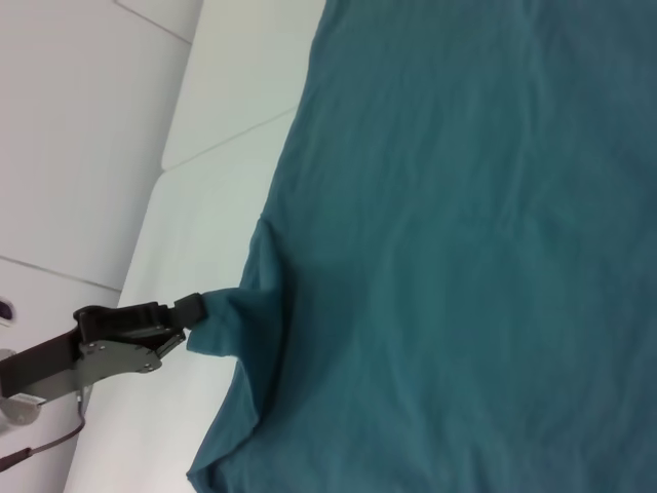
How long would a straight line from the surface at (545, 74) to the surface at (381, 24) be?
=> The distance of the surface at (545, 74) from the surface at (381, 24) is about 0.202 metres.
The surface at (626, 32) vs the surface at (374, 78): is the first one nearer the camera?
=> Yes.
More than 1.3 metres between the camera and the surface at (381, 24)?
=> No.
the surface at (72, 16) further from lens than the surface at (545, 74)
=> Yes.
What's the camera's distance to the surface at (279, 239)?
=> The distance between the lens and the surface at (279, 239) is 0.530 metres.
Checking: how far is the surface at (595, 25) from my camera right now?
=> The surface at (595, 25) lies at roughly 0.341 metres from the camera.
